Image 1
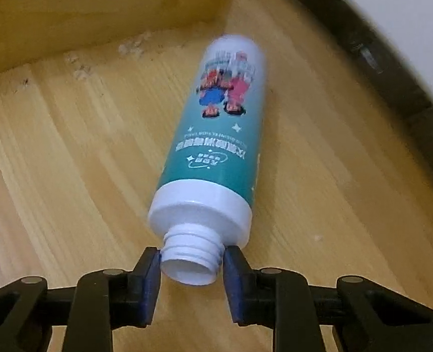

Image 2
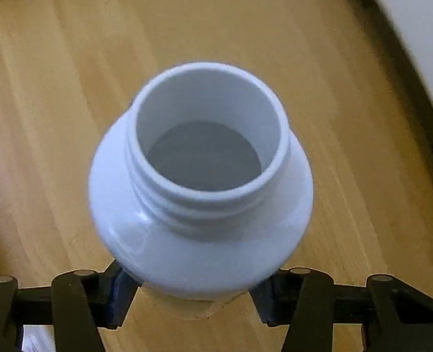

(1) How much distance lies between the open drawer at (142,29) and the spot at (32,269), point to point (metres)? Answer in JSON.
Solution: {"answer_m": 0.175}
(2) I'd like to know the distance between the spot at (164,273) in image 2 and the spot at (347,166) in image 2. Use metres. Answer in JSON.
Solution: {"answer_m": 0.224}
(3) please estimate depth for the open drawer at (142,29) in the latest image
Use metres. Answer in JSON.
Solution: {"answer_m": 0.244}
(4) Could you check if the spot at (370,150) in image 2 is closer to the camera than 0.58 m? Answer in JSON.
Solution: {"answer": true}
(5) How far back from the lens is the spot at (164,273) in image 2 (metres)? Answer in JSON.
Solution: {"answer_m": 0.075}
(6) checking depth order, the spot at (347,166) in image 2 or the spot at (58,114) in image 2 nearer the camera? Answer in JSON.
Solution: {"answer": "spot at (58,114) in image 2"}
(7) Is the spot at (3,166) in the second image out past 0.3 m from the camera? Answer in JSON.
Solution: {"answer": false}
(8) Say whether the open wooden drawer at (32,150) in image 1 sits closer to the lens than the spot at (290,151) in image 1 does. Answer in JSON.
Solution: {"answer": true}
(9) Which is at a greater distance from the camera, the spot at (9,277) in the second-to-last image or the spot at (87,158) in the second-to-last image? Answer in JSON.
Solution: {"answer": "spot at (87,158) in the second-to-last image"}
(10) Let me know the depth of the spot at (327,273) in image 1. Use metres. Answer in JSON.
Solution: {"answer_m": 0.234}
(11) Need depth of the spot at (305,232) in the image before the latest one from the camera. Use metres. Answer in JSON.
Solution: {"answer_m": 0.244}
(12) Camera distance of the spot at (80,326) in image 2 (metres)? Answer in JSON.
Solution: {"answer_m": 0.068}
